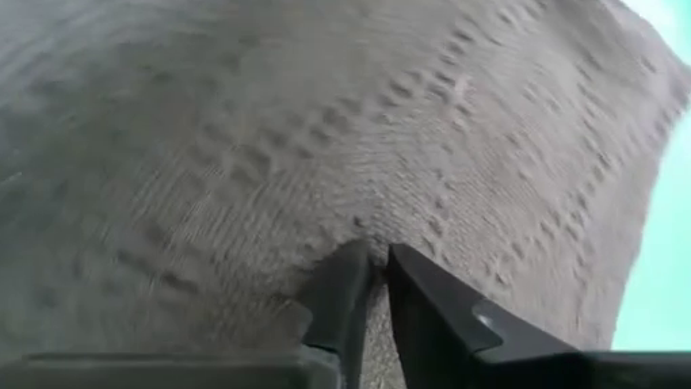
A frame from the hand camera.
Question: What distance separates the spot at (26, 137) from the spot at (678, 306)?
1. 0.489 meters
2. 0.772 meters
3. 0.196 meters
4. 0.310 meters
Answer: 3. 0.196 meters

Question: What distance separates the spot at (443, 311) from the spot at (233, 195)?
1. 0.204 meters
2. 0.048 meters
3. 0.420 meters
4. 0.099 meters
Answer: 2. 0.048 meters

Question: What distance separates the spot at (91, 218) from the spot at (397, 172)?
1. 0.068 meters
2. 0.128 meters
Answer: 1. 0.068 meters

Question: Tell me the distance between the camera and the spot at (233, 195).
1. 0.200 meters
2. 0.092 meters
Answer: 2. 0.092 meters

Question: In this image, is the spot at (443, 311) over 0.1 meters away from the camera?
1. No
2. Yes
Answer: 1. No

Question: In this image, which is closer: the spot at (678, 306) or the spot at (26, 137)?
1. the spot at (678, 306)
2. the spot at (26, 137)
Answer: 2. the spot at (26, 137)

